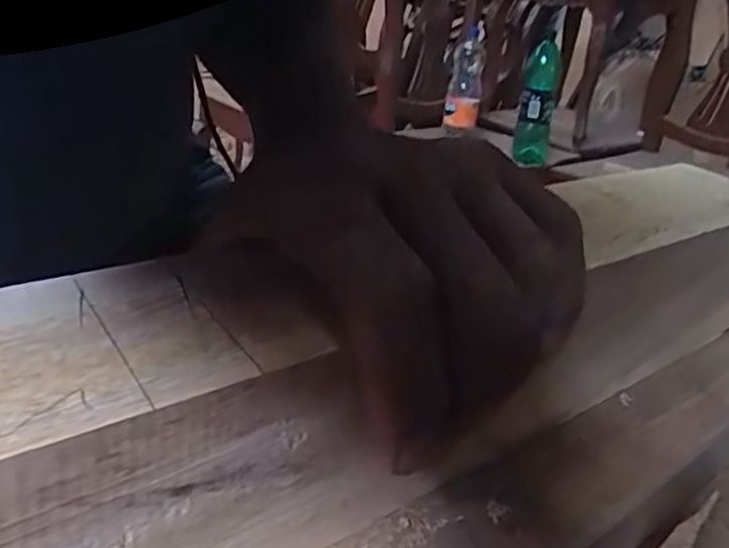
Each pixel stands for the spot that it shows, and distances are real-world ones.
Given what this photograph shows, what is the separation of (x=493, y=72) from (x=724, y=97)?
2.233 ft

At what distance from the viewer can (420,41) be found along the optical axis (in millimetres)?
1924

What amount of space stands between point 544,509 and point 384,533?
0.192ft

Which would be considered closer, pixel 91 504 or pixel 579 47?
pixel 91 504

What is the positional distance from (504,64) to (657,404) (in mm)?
2150

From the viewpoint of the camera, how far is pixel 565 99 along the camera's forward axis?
231.2cm

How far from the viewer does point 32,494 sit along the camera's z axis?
0.13m

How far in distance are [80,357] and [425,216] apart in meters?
0.10

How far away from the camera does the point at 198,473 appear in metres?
0.15

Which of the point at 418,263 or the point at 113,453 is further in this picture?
the point at 418,263

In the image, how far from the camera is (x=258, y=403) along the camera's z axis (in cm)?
15.7

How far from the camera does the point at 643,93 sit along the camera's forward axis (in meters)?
2.30

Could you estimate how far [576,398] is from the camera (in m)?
0.26

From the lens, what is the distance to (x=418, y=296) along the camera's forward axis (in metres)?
0.17

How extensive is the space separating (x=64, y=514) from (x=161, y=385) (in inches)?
1.27

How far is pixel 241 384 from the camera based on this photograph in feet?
0.50

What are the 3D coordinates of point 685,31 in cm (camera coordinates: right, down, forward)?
(101.0, -76.3, 203.6)

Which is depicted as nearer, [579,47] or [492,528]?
[492,528]

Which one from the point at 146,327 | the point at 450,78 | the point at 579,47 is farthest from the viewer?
the point at 579,47

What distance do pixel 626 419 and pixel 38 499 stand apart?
0.747ft

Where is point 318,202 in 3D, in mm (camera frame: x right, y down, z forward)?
(-14, -22, 200)

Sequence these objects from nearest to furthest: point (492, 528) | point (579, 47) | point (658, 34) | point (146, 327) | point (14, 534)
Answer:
point (14, 534)
point (146, 327)
point (492, 528)
point (579, 47)
point (658, 34)

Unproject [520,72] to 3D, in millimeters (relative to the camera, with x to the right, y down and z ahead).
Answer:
(546, -709, 2269)
